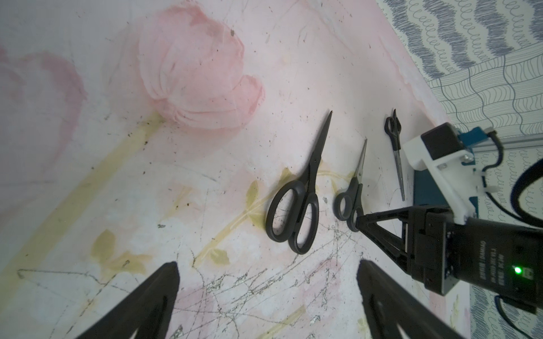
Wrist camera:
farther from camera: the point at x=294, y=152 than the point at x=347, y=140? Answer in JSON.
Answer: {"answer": false}
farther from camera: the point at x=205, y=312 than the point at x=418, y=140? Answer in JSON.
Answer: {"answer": false}
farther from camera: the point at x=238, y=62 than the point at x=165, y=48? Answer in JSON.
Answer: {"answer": true}
